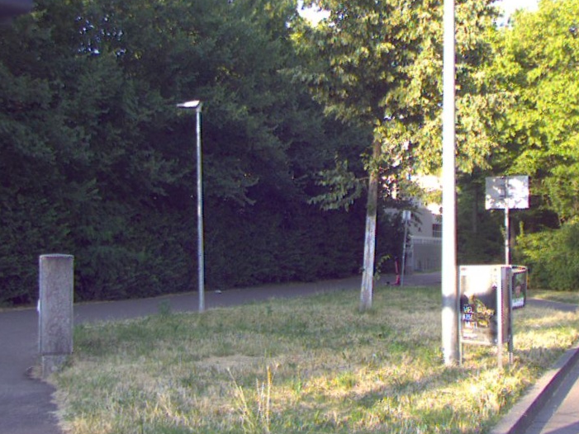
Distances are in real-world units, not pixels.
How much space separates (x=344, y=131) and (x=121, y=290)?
46.8 ft

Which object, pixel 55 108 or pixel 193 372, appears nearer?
pixel 193 372

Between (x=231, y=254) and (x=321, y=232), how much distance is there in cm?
827

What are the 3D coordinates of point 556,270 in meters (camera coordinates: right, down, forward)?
(9.41, 1.84, 29.47)

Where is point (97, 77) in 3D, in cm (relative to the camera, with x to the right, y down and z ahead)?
(-459, -322, 1957)

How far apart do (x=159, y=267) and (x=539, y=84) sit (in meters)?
16.9

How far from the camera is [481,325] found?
32.0 ft

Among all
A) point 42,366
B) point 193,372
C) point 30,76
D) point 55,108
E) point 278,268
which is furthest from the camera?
point 278,268

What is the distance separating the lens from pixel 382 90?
17088 millimetres

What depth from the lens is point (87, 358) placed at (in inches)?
380

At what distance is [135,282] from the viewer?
78.9ft

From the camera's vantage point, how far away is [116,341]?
11619mm

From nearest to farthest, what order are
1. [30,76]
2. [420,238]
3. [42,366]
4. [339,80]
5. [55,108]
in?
[42,366] < [339,80] < [55,108] < [30,76] < [420,238]

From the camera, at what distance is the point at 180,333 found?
11966 millimetres

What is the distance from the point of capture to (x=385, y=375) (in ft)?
28.7

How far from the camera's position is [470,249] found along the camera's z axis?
128ft

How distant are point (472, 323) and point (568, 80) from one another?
23427 millimetres

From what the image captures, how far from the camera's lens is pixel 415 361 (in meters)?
9.93

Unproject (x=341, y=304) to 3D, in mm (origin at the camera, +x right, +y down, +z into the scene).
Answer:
(1207, 2003, 19342)

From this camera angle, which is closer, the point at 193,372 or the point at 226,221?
the point at 193,372

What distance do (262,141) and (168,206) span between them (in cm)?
373

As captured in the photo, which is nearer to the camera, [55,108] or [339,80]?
[339,80]

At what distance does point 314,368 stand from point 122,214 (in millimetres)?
14482
